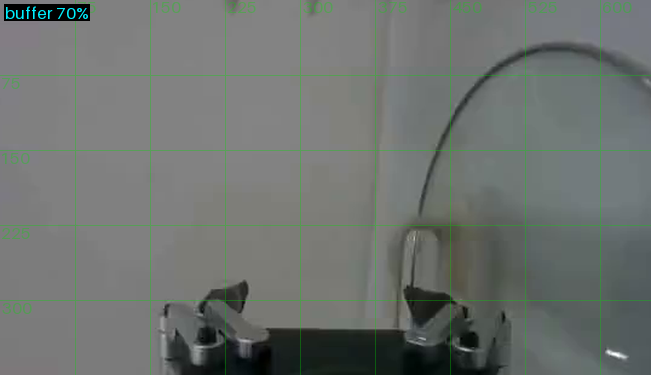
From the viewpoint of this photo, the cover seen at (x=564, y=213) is 207 mm away.
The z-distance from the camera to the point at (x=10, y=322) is 537 mm.
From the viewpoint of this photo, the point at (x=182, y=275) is 578 mm away.
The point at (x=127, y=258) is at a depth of 562 mm.
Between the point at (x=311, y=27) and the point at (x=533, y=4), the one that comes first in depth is the point at (x=533, y=4).
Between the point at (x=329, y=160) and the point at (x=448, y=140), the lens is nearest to the point at (x=448, y=140).
